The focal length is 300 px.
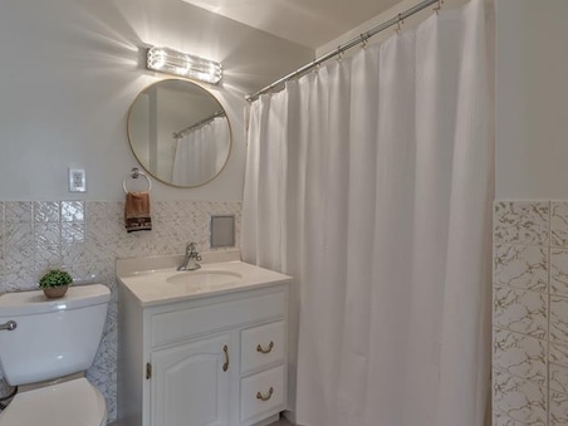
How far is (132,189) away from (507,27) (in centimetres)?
164

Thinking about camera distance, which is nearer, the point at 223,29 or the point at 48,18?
the point at 48,18

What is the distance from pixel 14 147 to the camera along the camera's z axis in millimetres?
1278

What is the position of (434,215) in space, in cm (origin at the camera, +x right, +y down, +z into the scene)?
(53, 1, 117)

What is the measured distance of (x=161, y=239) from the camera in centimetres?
171

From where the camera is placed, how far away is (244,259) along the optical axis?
206 centimetres

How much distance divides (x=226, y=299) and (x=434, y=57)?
128 cm

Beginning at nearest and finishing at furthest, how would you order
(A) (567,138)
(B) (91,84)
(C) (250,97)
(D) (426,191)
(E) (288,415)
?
1. (A) (567,138)
2. (D) (426,191)
3. (B) (91,84)
4. (E) (288,415)
5. (C) (250,97)

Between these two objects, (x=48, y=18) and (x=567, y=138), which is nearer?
(x=567, y=138)

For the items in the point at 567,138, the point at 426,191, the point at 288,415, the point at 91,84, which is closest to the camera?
the point at 567,138

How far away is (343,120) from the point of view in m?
1.50

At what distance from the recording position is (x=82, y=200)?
4.73 ft

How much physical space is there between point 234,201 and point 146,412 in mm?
1282

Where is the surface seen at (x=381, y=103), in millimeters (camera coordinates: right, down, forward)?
(385, -448, 1308)

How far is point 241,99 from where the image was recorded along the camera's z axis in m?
2.07

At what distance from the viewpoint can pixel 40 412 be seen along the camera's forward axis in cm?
102

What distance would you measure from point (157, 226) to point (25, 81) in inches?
37.2

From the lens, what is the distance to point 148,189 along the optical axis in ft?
5.44

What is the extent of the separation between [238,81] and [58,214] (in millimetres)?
1381

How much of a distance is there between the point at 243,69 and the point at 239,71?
0.03 metres

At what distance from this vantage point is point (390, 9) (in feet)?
6.46

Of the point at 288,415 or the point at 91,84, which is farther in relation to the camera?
the point at 288,415

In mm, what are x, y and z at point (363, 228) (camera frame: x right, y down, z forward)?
(337, 67, 1387)
